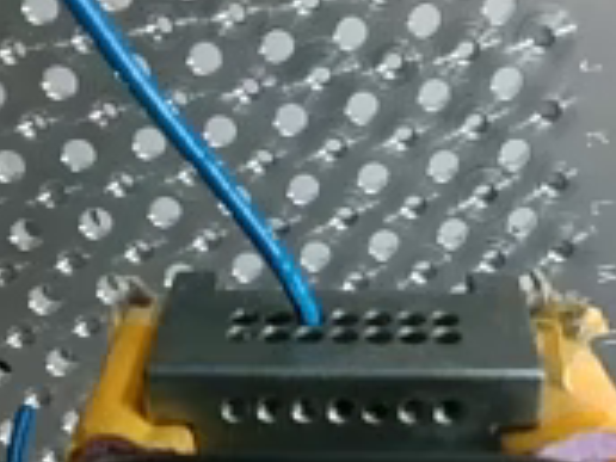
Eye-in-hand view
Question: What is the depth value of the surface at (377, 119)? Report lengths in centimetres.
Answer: 32.8

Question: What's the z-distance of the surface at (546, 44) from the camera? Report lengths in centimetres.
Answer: 32.0

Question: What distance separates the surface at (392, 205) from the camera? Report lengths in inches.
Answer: 13.2

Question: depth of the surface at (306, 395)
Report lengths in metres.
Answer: 0.116

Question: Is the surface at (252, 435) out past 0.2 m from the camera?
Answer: No

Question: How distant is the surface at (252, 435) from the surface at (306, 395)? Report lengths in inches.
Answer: 0.3

